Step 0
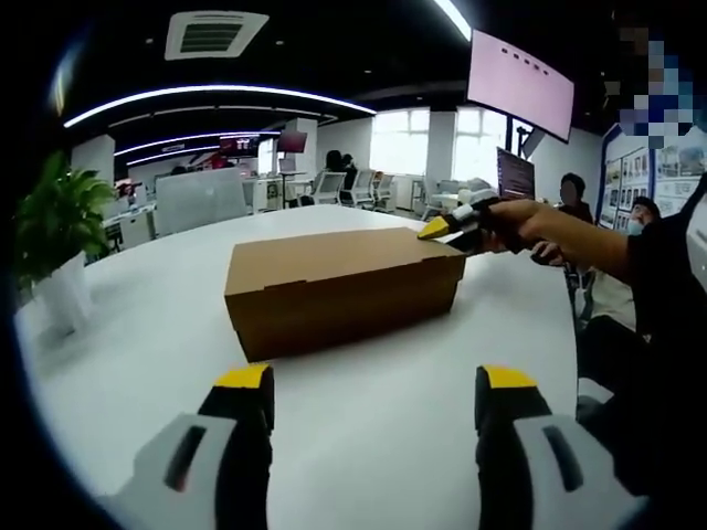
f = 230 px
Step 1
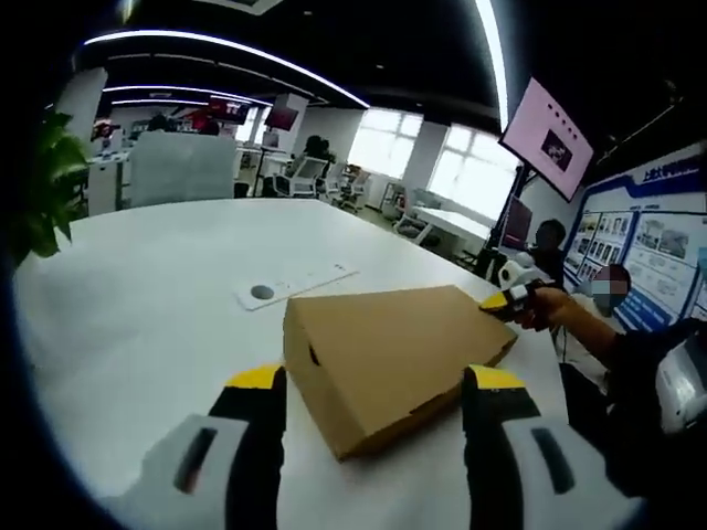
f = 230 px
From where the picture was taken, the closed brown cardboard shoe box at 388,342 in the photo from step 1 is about 0.7 feet away.
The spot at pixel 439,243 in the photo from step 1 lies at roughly 8.9 feet from the camera.
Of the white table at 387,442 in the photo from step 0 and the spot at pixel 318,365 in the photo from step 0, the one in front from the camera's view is the white table at 387,442 in the photo from step 0.
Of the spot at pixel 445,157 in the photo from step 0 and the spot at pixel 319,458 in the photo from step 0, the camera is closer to the spot at pixel 319,458 in the photo from step 0.
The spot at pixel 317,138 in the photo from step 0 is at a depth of 20.6 feet.
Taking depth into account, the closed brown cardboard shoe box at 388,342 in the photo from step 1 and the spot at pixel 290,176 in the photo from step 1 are 9.6 feet apart.
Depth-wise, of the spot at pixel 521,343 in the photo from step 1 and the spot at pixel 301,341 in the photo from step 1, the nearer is the spot at pixel 301,341 in the photo from step 1.
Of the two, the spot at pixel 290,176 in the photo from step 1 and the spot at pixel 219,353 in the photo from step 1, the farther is the spot at pixel 290,176 in the photo from step 1.
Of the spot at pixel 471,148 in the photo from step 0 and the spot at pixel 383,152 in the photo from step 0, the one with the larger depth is the spot at pixel 383,152 in the photo from step 0.
